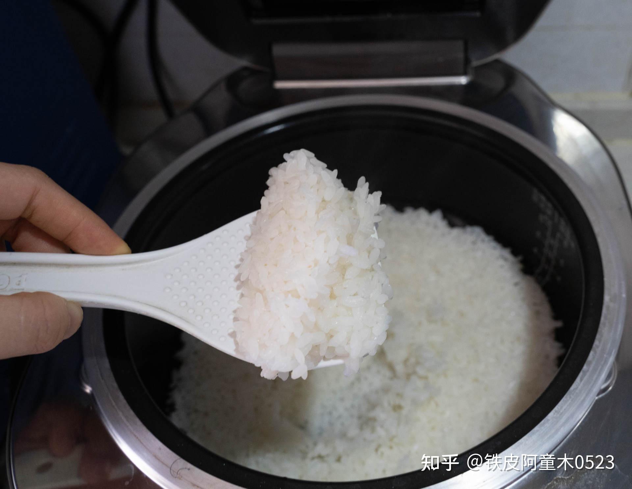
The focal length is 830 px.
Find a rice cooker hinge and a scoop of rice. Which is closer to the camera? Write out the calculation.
Rice cooker hinge: pixel (368, 64), depth ≈ 44.9 cm
Scoop of rice: pixel (312, 273), depth ≈ 32.7 cm
Comparison: 32.7 < 44.9
Closer to the camera: scoop of rice
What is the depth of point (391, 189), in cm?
47.0
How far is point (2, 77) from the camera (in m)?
0.385
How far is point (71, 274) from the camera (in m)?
0.338
